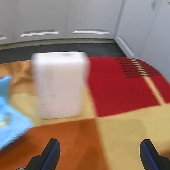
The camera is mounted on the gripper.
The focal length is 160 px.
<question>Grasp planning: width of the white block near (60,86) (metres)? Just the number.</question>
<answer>0.059</answer>
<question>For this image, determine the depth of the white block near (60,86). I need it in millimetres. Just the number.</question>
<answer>167</answer>
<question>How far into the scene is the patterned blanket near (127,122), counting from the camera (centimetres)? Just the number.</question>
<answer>22.9</answer>
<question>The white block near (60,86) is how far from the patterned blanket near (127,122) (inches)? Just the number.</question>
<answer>4.5</answer>
